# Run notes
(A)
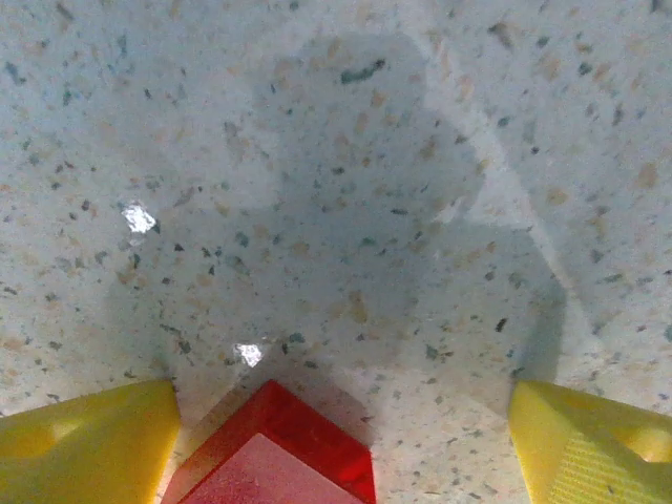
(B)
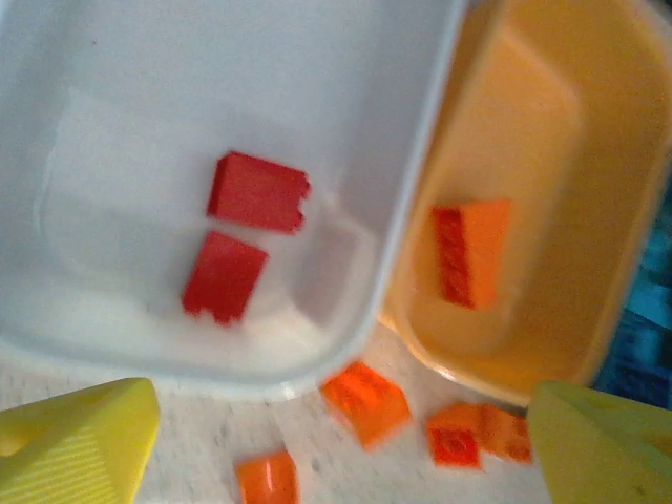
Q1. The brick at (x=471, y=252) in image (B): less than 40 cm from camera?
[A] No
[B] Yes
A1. B

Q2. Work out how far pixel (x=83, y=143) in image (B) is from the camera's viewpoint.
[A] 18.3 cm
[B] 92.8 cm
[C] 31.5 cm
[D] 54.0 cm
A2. A

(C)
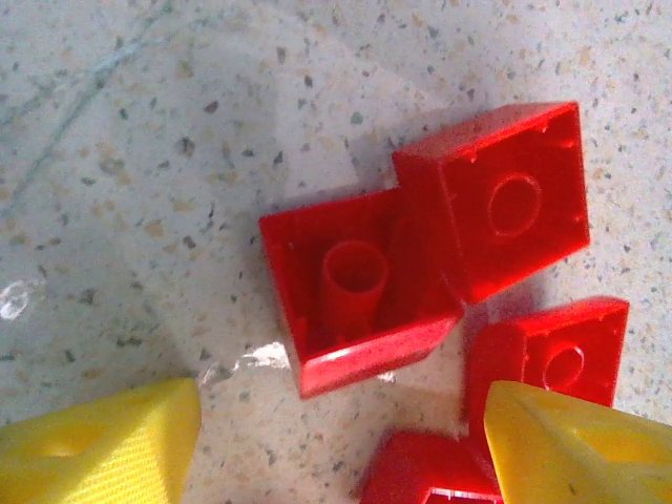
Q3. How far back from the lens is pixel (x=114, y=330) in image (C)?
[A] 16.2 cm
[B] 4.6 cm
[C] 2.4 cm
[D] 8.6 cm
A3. D

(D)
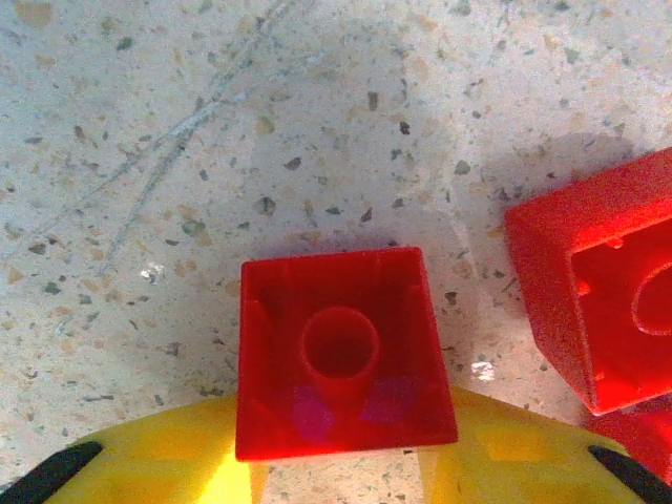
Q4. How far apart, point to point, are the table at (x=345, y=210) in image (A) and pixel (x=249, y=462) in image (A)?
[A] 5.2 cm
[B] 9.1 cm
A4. A

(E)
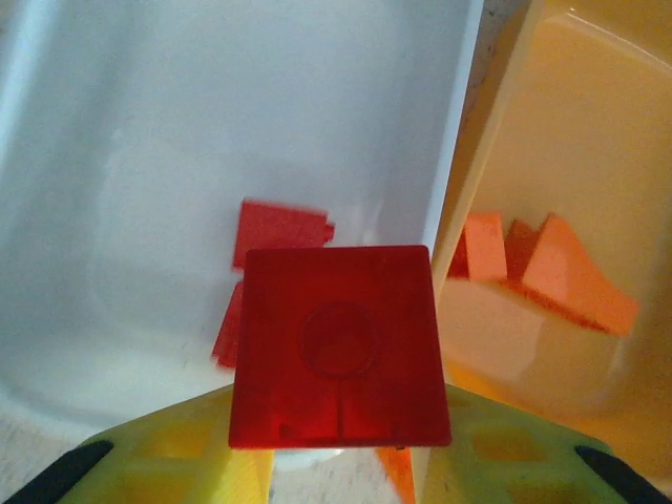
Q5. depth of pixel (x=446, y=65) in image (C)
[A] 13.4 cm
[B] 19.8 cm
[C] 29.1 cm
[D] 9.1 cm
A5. D

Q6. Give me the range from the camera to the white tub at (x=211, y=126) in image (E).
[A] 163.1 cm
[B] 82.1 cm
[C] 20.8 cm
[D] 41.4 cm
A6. C

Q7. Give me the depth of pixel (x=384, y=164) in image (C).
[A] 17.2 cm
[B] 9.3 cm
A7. B

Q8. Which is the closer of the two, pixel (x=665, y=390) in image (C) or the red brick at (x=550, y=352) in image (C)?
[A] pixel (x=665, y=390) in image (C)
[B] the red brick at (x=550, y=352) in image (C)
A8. B

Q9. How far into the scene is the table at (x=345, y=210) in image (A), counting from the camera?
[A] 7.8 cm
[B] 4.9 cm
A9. A

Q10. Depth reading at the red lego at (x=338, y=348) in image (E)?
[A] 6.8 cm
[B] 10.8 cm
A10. A

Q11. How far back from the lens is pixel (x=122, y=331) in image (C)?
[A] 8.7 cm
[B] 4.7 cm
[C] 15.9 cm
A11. A

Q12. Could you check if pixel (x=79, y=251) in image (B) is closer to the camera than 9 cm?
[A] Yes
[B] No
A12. B

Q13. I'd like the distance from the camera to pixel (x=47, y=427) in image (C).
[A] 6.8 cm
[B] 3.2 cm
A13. A

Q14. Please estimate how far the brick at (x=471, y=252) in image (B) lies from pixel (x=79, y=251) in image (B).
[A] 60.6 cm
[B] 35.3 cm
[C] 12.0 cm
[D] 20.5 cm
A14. D

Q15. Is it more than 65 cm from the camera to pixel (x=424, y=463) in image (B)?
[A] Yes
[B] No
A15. B

